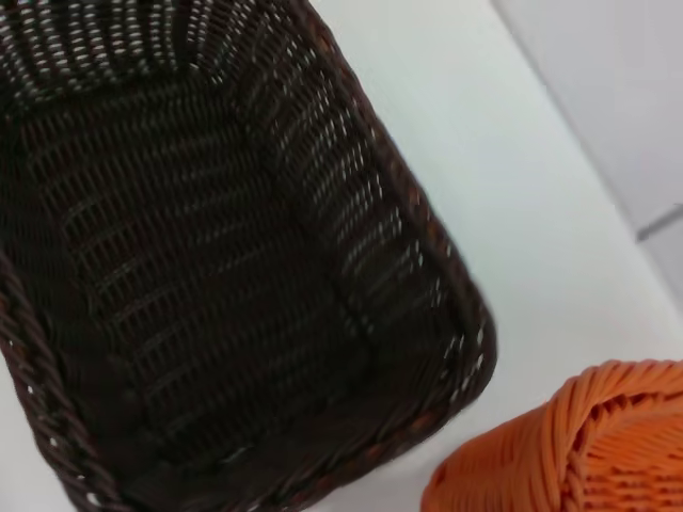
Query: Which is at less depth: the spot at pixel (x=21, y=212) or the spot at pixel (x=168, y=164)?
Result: The spot at pixel (x=21, y=212).
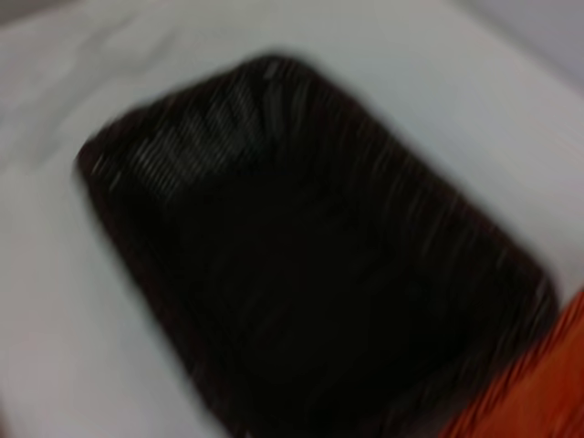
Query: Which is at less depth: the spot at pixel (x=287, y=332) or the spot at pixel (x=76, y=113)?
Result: The spot at pixel (x=287, y=332).
